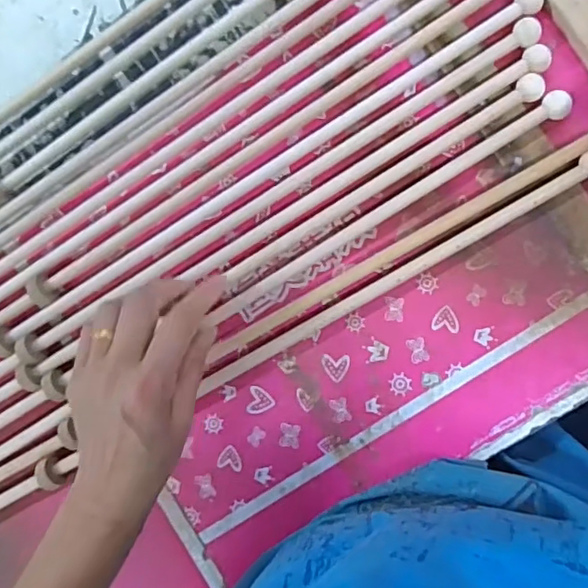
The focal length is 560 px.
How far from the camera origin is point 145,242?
45.1 cm

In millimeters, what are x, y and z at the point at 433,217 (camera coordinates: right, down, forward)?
(104, -57, 399)

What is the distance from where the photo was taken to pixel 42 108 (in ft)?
1.514

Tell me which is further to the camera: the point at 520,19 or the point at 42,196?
the point at 42,196

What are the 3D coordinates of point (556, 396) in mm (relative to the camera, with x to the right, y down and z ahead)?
(189, 72, 392)

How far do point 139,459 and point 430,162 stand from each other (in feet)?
0.912

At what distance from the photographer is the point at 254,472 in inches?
17.77

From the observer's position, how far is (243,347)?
0.441m

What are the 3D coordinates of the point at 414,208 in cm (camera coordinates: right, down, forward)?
(9.0, -6.5, 40.2)

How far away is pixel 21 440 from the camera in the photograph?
485 mm

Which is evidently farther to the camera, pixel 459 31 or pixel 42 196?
pixel 42 196

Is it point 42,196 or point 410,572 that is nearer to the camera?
point 410,572

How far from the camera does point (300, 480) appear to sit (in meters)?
0.443

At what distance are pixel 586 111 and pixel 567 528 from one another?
264mm

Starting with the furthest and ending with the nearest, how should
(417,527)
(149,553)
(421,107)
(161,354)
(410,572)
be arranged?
(149,553)
(421,107)
(161,354)
(417,527)
(410,572)

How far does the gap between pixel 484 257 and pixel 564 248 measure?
5.4 cm

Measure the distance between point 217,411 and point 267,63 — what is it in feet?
0.891

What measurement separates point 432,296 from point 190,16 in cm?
28.3

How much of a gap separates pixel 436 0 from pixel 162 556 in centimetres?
48.1

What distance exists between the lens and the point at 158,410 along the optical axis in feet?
1.166

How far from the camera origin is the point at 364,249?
1.359 ft

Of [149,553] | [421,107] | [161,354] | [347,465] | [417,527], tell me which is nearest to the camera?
[417,527]

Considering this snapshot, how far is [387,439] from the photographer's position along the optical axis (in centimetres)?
42.3
